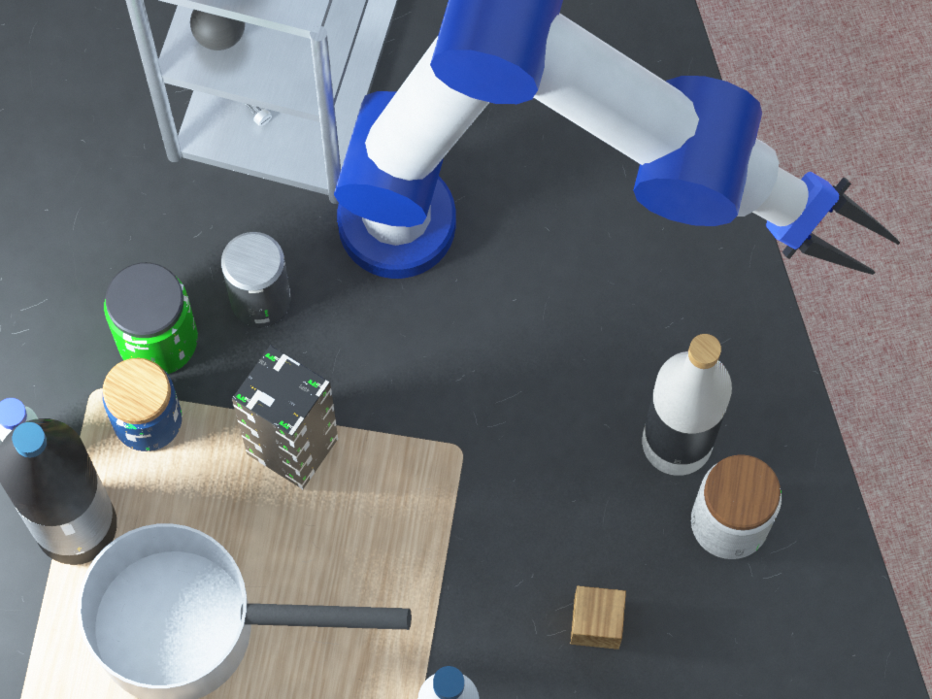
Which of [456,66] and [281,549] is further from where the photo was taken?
[281,549]

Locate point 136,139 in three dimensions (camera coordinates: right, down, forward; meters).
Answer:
(-0.369, -0.235, 2.741)

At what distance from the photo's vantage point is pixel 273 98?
8.297 ft

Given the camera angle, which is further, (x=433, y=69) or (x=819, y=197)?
(x=819, y=197)

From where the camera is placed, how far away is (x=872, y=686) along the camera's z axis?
8.338 feet

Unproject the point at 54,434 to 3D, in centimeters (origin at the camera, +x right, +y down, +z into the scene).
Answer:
(-39.3, 8.1, 234.1)

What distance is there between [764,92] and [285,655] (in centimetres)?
152.4

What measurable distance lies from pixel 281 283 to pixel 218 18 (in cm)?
28.7

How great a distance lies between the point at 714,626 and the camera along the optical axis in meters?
2.561

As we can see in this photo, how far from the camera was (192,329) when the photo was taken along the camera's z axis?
2611 millimetres

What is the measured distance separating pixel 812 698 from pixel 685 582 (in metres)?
0.177

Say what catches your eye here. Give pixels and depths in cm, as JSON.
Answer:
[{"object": "bolt", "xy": [259, 115], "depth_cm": 271.4}, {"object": "box", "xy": [286, 416], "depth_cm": 243.0}]

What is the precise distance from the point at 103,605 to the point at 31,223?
44.4cm

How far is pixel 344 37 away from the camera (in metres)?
2.553

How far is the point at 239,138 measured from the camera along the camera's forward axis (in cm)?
272.5

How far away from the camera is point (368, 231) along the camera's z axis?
266.4cm

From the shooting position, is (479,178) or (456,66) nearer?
(456,66)

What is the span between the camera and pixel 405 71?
277.1cm
